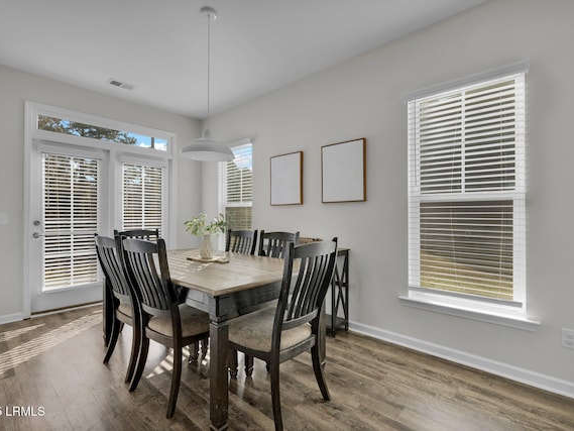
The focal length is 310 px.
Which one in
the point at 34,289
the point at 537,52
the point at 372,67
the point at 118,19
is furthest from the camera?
the point at 34,289

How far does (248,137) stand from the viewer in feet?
13.6

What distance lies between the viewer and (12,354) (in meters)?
2.51

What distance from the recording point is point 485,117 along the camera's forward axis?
2.30 metres

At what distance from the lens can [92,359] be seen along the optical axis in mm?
2432

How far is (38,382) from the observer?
2.10 meters

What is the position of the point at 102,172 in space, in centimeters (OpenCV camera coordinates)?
(-243, -57, 403)

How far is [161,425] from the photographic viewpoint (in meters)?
1.66

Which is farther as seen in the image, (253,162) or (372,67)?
(253,162)

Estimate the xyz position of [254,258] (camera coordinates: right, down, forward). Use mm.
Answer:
(-277, 372, 2624)

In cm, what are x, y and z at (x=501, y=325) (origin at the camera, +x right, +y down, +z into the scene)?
(154, 79, 218)

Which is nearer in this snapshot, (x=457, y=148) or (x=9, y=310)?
(x=457, y=148)

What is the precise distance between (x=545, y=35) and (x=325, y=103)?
1822 mm

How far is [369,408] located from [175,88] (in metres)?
3.86

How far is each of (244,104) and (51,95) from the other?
2.26m

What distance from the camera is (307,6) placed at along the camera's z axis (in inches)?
91.2

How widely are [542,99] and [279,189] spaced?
8.30 ft

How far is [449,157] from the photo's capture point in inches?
97.7

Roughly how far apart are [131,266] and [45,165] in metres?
2.61

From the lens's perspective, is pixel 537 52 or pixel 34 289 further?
pixel 34 289

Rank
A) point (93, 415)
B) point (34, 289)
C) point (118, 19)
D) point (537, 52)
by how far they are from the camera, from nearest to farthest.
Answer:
point (93, 415)
point (537, 52)
point (118, 19)
point (34, 289)

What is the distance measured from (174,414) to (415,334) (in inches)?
77.1

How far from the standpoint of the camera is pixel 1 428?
165 centimetres
